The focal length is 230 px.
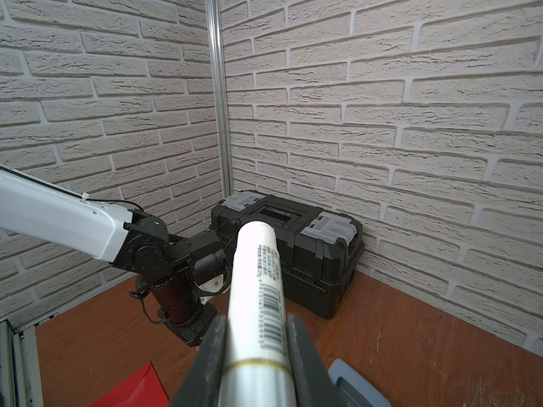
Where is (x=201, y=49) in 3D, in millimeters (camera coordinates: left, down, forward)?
(247, -503, 780)

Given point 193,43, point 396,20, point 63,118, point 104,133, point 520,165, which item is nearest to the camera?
point 520,165

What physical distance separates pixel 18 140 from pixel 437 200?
0.963 meters

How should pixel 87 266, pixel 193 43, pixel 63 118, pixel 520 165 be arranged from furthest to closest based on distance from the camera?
pixel 193 43 > pixel 87 266 > pixel 63 118 > pixel 520 165

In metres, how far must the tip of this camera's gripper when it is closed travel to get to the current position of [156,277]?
0.276

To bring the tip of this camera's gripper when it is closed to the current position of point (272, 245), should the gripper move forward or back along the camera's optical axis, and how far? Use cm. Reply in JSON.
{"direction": "forward", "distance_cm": 2.7}

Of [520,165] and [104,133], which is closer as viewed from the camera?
[520,165]

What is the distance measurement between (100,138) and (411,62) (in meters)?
0.790

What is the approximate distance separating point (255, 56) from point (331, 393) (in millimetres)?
842

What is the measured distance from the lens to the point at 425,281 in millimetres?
601

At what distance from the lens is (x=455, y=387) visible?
434mm

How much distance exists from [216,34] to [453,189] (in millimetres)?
837

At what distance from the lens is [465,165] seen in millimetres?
483

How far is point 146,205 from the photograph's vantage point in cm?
76.3

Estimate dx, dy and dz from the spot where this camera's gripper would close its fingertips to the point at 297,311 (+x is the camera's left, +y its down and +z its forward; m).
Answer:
(-0.066, 0.198, 0.473)

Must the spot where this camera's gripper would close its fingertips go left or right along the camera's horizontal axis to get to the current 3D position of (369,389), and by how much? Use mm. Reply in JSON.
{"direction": "right", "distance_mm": 159}

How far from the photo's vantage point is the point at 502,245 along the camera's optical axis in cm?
48.8

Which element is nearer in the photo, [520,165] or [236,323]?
[236,323]

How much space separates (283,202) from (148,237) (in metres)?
0.445

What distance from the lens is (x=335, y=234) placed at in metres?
0.532

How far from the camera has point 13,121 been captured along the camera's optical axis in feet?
1.571

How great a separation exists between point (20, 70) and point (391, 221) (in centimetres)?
93.3

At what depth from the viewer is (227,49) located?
805mm

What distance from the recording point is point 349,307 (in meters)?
0.584

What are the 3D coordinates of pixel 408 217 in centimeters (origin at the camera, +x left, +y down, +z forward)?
(-33.5, 3.3, 58.4)

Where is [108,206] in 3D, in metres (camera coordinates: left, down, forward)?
(0.215, 0.003, 0.290)

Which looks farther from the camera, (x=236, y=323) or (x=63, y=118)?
(x=63, y=118)
